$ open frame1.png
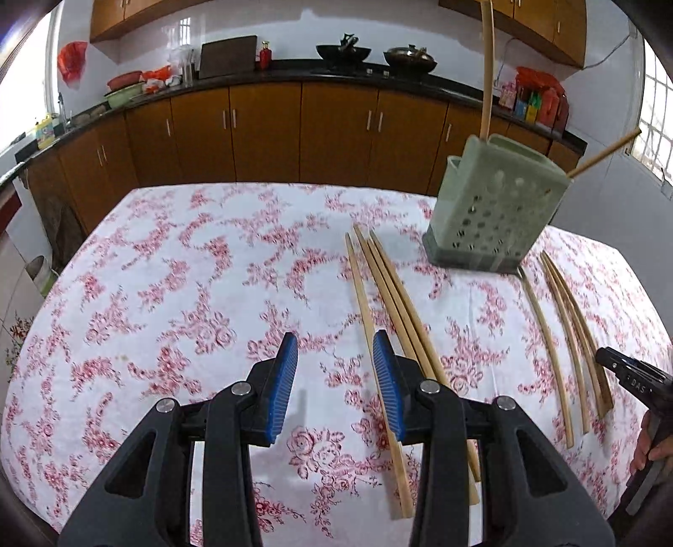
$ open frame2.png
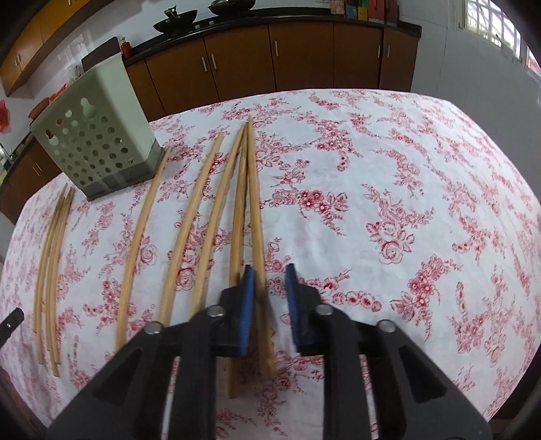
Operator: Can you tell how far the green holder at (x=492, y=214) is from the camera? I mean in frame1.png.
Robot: 21.7 cm
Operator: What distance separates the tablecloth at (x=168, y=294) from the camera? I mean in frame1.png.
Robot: 20.9 cm
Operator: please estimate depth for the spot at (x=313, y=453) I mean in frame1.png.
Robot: 13.5 cm
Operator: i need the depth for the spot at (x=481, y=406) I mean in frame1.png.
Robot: 7.1 cm
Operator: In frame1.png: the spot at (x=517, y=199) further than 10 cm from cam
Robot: yep
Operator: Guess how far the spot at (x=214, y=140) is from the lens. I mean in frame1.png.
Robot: 120.5 cm
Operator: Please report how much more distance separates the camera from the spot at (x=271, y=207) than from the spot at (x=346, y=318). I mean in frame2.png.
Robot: 9.5 cm
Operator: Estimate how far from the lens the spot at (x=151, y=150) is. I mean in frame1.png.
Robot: 118.7 cm
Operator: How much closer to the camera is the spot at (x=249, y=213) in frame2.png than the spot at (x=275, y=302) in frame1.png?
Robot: 5.6 cm
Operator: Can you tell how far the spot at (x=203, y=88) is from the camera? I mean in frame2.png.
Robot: 108.6 cm
